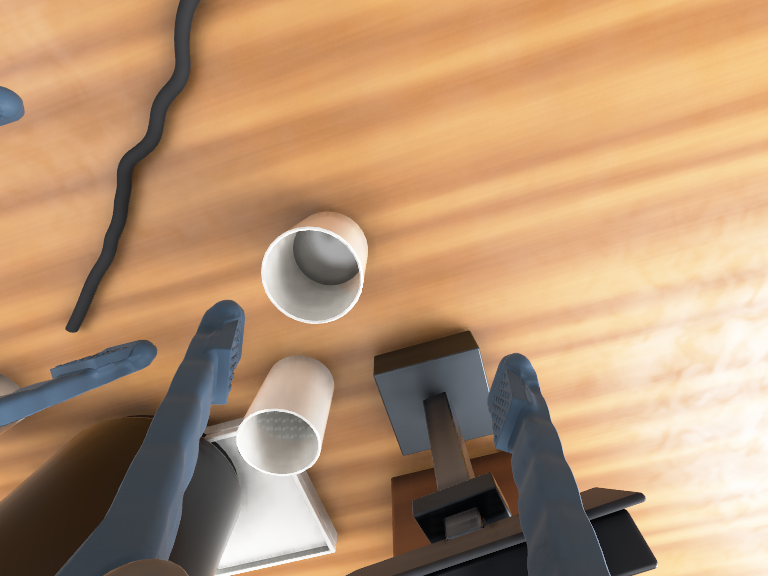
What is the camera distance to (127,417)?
341mm

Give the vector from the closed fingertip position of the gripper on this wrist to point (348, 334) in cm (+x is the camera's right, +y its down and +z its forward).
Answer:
(-2.9, 1.3, 16.9)

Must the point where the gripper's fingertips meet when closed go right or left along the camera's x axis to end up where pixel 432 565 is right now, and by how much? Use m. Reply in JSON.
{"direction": "right", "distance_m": 0.025}

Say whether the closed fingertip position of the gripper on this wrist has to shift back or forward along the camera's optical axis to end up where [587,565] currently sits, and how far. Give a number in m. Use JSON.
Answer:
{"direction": "back", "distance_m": 0.096}

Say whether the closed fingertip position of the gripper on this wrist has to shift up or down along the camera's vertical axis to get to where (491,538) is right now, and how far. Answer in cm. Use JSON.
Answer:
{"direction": "down", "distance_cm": 6.9}

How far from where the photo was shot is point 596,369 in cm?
35.7

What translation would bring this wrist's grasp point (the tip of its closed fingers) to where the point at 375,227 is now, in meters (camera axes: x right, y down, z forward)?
(-0.002, -0.088, 0.134)

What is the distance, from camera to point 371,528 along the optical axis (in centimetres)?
43.2

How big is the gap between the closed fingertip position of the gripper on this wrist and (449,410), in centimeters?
15.7

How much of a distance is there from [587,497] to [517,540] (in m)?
0.061

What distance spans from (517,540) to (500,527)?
0.167 ft

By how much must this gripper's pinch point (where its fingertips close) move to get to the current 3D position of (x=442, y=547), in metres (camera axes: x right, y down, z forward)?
(0.036, 0.098, 0.002)

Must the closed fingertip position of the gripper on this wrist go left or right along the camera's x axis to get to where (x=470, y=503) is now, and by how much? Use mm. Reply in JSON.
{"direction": "right", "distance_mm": 59}

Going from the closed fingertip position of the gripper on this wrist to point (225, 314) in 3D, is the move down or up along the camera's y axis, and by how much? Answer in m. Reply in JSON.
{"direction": "up", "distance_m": 0.022}

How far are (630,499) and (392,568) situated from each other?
4.26 inches

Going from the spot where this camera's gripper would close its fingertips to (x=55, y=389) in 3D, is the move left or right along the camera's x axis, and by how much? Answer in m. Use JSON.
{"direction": "left", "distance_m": 0.142}

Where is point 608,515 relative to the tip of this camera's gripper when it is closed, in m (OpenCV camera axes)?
(0.088, 0.049, -0.048)

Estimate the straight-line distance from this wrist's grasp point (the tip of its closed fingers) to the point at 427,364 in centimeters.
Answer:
15.1

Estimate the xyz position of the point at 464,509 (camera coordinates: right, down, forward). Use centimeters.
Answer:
(5.0, 13.7, 21.4)

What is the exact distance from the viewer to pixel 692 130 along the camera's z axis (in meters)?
0.283
